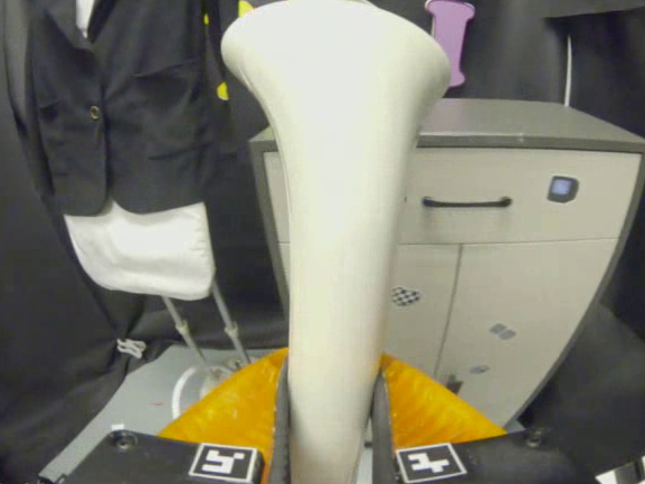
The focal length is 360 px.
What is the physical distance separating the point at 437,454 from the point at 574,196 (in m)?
0.31

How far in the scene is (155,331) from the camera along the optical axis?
3.335 ft

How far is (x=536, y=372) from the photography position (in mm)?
438

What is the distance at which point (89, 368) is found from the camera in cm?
84.5

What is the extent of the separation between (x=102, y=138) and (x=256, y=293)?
628 millimetres

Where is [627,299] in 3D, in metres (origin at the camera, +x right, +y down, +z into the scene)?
(0.594, 0.151, 0.506)

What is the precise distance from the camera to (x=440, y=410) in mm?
94

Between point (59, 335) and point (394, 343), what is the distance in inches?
36.62

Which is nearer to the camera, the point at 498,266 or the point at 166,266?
the point at 498,266

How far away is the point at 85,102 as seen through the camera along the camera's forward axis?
0.32 metres

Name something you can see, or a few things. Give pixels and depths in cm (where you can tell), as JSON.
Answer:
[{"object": "grey cabinet", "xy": [515, 228], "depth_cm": 30.7}, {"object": "black jacket", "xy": [130, 65], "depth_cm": 29.3}, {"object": "cream-white garment steamer", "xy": [338, 216]}]

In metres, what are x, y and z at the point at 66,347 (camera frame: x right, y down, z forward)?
(-0.741, 0.373, 0.801)

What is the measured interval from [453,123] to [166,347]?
1.09 meters

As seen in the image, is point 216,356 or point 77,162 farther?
point 216,356

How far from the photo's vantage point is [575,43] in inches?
21.17

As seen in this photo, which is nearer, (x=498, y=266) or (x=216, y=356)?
(x=498, y=266)

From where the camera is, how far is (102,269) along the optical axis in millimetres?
470

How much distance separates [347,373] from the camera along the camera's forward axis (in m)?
0.10
